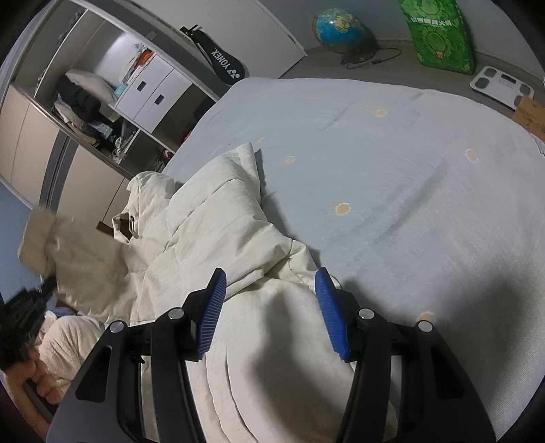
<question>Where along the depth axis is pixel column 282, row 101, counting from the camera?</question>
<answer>Approximately 36.4 centimetres.</answer>
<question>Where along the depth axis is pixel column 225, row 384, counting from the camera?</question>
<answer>Approximately 11.3 centimetres.</answer>
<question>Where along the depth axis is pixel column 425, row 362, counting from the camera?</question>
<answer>Approximately 4.5 centimetres.</answer>
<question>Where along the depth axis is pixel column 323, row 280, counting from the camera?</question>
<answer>Approximately 10.4 centimetres.</answer>
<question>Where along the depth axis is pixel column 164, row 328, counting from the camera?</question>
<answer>Approximately 6.6 centimetres.</answer>
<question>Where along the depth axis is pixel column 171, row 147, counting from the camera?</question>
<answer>Approximately 140.3 centimetres.</answer>
